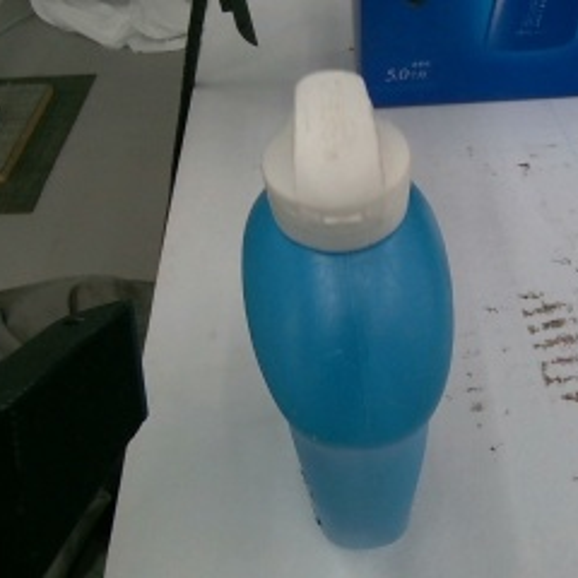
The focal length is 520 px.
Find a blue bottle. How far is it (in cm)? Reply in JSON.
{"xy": [345, 275], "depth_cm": 11.4}
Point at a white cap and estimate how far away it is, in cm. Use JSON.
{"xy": [335, 160], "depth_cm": 10.4}
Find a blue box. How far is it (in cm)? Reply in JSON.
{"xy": [449, 51], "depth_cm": 38.8}
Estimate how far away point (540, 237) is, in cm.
34.0
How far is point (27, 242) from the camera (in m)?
1.242
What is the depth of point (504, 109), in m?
0.418
